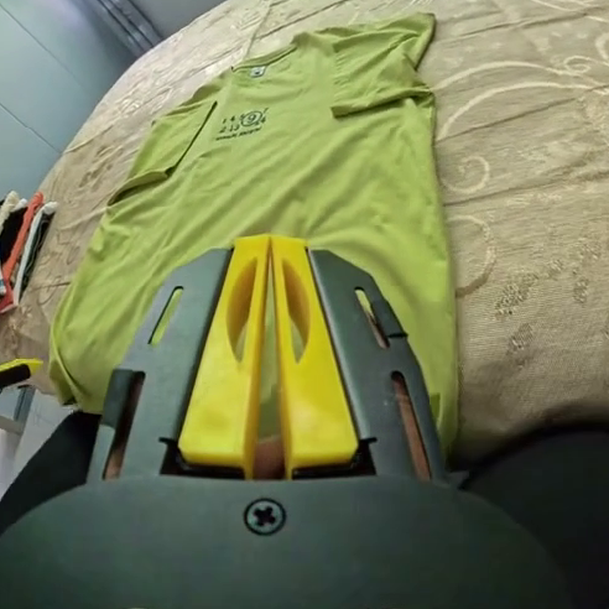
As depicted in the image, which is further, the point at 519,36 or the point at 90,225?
the point at 90,225

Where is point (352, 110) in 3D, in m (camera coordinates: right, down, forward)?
(0.072, -0.270, 0.437)

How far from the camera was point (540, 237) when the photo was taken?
0.25 meters

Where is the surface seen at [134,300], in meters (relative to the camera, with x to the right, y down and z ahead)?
(-0.246, -0.002, 0.465)

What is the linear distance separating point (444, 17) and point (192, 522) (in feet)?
2.36

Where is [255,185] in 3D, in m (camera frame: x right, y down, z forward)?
(-0.068, -0.167, 0.464)

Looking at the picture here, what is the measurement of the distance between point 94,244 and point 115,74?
243.8cm

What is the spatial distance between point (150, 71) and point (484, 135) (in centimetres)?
150.7

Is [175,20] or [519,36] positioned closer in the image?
[519,36]

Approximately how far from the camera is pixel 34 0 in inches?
51.40

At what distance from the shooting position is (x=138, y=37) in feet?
6.38

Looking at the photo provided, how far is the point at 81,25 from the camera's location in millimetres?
1696

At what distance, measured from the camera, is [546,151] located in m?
0.28

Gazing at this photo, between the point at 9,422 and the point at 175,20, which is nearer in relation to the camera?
the point at 9,422

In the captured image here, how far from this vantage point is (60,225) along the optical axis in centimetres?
84.1

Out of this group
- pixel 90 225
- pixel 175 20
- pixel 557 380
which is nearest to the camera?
pixel 557 380

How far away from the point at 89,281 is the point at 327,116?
0.51 m

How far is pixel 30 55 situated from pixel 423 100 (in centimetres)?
259.1

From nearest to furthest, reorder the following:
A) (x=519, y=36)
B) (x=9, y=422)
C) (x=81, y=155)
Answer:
(x=519, y=36) < (x=81, y=155) < (x=9, y=422)

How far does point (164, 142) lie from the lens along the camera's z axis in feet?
2.27

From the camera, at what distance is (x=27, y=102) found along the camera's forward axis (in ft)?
4.88

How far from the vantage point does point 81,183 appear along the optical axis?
903mm

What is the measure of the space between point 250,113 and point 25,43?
231.5 cm
